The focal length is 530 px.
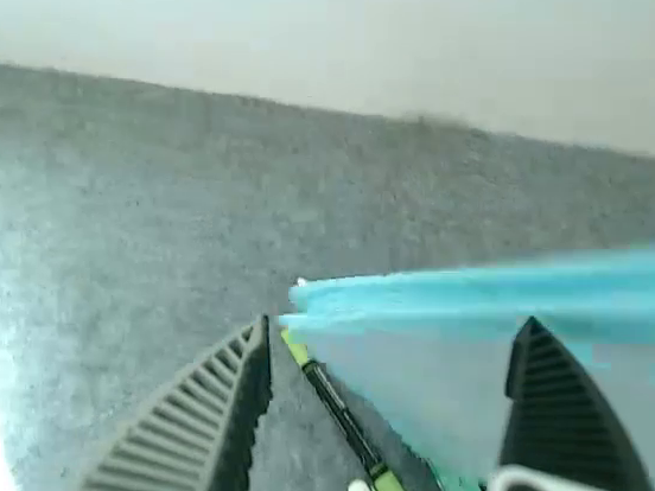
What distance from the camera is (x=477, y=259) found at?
0.351 meters

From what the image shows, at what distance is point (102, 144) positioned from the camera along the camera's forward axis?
391 millimetres

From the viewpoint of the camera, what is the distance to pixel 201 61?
1.455 ft

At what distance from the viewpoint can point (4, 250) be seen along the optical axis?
1.121ft

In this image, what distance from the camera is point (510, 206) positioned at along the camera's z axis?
37.5 centimetres

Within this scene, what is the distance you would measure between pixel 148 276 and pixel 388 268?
152 millimetres

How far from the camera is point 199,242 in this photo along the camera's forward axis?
351 millimetres

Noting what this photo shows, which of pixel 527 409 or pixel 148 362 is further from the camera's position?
pixel 148 362

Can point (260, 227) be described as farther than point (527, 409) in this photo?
Yes

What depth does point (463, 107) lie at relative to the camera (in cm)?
45.6

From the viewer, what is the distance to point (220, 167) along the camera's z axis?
385 mm

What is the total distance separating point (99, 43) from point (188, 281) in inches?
9.31

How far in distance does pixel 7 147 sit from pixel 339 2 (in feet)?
0.874

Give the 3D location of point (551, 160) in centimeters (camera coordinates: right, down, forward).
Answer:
(16.6, -6.3, 40.1)

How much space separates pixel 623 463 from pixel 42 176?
390 millimetres

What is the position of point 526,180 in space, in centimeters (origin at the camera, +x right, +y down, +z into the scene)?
(14.3, -4.7, 38.9)

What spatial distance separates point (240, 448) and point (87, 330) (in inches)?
10.01

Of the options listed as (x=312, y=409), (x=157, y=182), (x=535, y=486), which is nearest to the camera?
(x=535, y=486)

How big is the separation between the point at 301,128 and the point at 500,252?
171mm

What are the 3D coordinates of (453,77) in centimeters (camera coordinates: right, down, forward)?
(10.5, -13.9, 44.8)

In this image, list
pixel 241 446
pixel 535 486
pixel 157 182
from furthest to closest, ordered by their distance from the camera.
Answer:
pixel 157 182 → pixel 241 446 → pixel 535 486

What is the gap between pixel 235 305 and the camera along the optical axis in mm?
327
